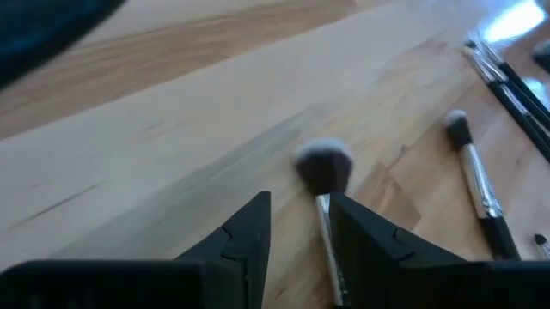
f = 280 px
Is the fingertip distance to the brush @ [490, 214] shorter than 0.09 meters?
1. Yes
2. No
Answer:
2
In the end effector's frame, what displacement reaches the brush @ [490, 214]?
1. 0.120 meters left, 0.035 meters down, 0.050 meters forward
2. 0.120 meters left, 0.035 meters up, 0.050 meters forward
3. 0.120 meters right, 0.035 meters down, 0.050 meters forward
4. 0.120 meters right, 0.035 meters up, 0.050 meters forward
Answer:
3
